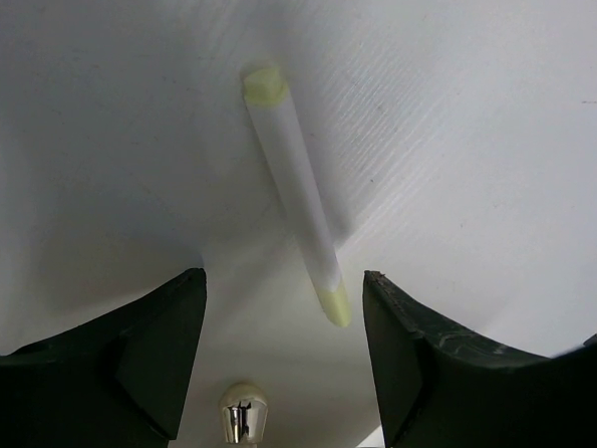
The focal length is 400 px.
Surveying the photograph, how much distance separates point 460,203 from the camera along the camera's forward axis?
0.176 m

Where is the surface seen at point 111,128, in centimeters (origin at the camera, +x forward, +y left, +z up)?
(11.1, 5.2, 2.7)

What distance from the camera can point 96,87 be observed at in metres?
0.103

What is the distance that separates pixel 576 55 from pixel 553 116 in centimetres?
2.3

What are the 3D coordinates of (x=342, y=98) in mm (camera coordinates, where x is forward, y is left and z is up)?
(127, -14, 40)

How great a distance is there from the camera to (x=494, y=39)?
13.1 centimetres

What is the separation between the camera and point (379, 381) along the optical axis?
116 mm

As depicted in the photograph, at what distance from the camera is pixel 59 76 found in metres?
0.099

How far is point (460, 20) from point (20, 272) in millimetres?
163

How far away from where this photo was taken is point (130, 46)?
0.329 feet

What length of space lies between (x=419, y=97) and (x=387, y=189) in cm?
3.7

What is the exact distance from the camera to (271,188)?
13.9 cm

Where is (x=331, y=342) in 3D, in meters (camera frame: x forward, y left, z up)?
(0.211, -0.018, -0.064)

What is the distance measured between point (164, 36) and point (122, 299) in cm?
9.6

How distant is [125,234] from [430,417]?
10.8cm

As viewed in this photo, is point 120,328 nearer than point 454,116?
Yes

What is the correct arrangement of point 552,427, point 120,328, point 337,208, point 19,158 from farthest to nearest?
point 337,208
point 19,158
point 120,328
point 552,427

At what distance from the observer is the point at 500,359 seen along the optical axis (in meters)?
0.066

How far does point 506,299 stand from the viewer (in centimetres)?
24.4

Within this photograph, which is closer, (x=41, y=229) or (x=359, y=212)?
(x=41, y=229)

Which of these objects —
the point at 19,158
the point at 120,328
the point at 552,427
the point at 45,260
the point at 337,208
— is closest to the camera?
the point at 552,427

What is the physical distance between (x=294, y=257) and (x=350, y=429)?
19.6 cm

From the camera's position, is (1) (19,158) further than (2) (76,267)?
No
